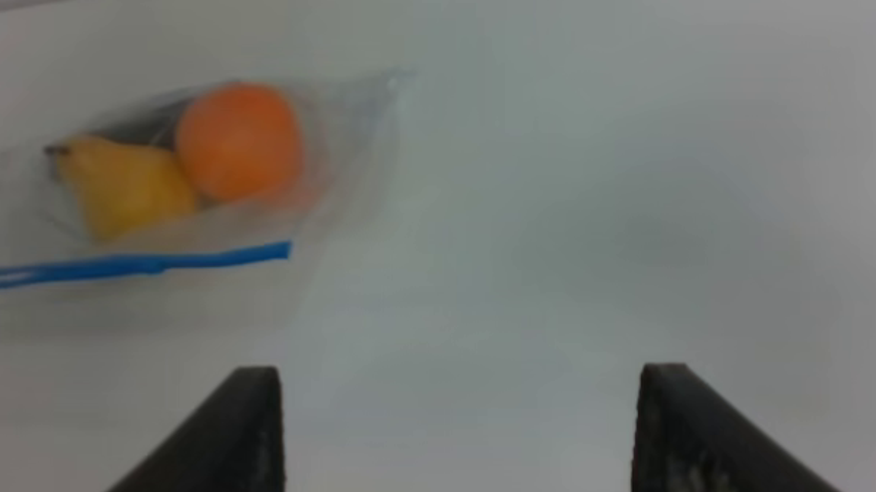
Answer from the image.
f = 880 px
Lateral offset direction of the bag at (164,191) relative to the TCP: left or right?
Left

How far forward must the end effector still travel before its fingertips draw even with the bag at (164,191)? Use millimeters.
379mm

